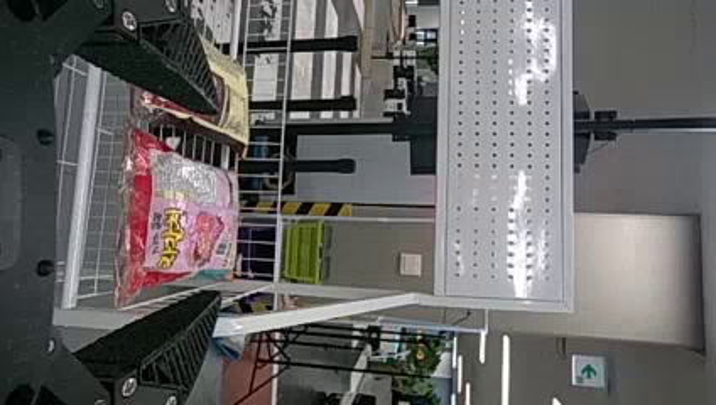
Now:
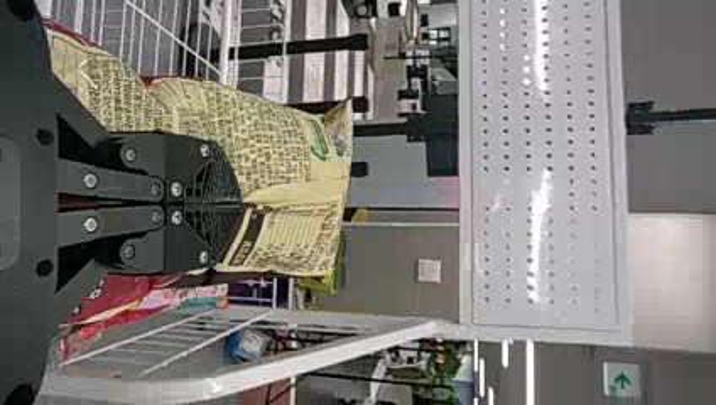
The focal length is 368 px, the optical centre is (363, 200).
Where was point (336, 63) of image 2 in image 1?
[325, 61]
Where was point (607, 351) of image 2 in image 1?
[576, 344]
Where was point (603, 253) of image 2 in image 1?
[553, 238]
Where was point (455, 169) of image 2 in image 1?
[434, 166]
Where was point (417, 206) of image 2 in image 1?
[401, 203]
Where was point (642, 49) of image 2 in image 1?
[615, 60]
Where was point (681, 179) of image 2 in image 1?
[646, 183]
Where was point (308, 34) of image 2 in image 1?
[297, 32]
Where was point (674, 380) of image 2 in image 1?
[634, 370]
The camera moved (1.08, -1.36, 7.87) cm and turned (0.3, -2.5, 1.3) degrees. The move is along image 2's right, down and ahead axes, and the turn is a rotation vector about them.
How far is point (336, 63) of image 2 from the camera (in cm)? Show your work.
In image 1: (325, 61)
Lens distortion: small
Without the rotation = (325, 61) rotated by (-0.3, 2.5, -1.3) degrees = (338, 64)
Parallax in x = 338 - 336 = 2 px, too small to triangulate
Depth by eye: about 439.5 cm
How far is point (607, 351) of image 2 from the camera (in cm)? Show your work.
In image 1: (576, 344)
Lens distortion: small
Without the rotation = (576, 344) rotated by (-0.3, 2.5, -1.3) degrees = (602, 345)
Parallax in y = 345 - 351 = -6 px, too small to triangulate
Depth by eye: about 266.7 cm
